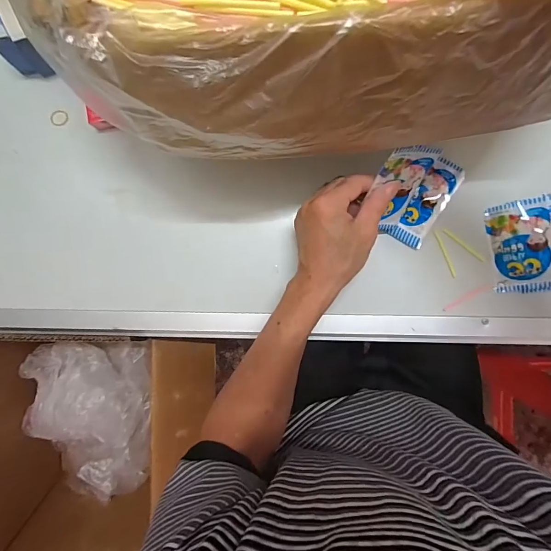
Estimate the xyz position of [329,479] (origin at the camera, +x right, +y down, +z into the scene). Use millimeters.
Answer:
(45, 171, 294)

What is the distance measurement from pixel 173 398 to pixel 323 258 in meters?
0.426

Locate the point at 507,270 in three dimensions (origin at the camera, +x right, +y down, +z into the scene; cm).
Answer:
(27.9, -0.6, 42.2)

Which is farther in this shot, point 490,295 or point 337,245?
point 490,295

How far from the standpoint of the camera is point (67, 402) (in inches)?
22.52

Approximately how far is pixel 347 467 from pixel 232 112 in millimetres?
304

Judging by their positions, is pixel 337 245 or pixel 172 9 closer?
pixel 172 9

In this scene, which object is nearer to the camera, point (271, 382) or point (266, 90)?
point (266, 90)

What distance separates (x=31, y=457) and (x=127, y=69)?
29.85 inches

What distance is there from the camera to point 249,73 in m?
0.216

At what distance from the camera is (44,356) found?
0.631 m

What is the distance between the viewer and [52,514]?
682 mm

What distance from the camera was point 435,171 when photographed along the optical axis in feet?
1.391

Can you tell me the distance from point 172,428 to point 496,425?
90.3 centimetres

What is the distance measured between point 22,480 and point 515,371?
3.714 feet

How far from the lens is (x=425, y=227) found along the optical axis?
42.5 cm

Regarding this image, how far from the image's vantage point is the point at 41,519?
2.201 feet

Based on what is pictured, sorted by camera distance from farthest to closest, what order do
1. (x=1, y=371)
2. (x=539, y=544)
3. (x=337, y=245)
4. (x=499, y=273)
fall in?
(x=1, y=371) > (x=499, y=273) > (x=337, y=245) > (x=539, y=544)

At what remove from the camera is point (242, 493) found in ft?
0.981

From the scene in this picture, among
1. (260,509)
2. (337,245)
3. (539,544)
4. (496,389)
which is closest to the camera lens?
(539,544)

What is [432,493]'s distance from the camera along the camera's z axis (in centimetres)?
27.1

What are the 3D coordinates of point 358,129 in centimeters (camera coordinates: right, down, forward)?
(6.8, -11.8, 28.5)

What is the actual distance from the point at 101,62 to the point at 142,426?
65.5cm
